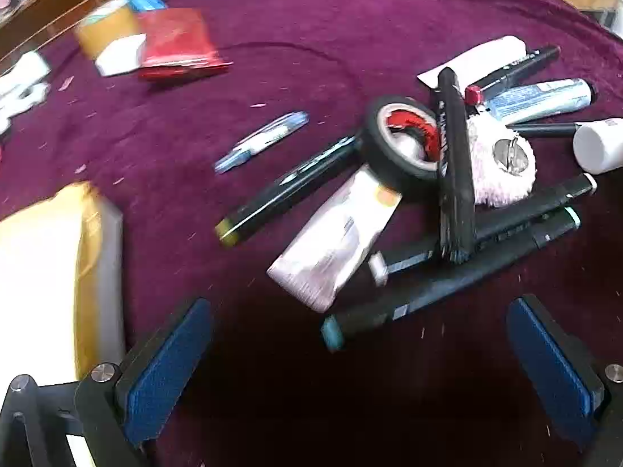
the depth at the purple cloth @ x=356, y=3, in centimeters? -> approximately 34.0cm
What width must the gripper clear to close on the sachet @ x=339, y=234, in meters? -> approximately 0.035m
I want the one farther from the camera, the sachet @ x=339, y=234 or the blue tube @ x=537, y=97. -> the blue tube
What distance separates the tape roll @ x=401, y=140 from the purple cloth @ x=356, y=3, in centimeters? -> approximately 24.4cm
